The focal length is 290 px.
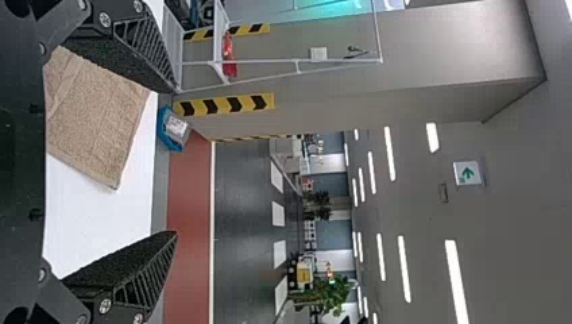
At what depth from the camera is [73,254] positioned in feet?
1.158

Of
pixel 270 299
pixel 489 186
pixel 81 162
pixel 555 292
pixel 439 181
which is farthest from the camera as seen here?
pixel 270 299

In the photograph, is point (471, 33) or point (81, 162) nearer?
point (81, 162)

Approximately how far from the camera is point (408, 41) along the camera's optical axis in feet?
7.094

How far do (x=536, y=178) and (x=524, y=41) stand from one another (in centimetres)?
99.9

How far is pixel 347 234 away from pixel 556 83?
13.682 meters

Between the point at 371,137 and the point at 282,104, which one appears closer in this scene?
the point at 282,104

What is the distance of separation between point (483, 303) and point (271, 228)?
4271mm

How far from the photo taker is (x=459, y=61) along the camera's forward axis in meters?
2.079

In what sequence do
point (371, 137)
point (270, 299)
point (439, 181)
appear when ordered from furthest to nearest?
1. point (371, 137)
2. point (270, 299)
3. point (439, 181)

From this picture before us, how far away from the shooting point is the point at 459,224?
3.408 metres

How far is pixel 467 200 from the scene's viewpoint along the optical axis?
3.178 metres

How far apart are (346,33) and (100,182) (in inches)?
87.24

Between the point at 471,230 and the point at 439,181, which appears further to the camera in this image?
the point at 439,181

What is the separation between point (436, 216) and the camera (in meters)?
4.104

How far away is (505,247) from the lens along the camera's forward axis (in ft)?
8.423

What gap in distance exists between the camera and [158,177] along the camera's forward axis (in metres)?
2.015

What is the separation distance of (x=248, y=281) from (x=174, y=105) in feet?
9.620

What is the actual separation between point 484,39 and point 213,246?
9.643 feet

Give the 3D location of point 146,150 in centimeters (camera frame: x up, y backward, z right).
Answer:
(1.8, -52.1, -25.7)

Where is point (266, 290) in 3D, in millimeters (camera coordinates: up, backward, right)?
(-2403, -5391, -444)

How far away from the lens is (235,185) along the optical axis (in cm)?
393.5

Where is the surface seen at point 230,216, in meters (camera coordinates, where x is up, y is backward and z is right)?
(-0.681, -3.570, -0.737)
